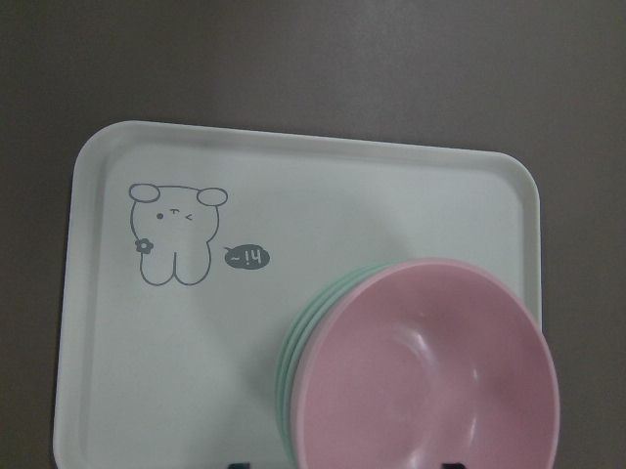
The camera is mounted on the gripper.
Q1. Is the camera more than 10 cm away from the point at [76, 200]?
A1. yes

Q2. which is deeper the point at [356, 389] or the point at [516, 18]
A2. the point at [516, 18]

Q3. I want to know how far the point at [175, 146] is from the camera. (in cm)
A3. 28.7 cm

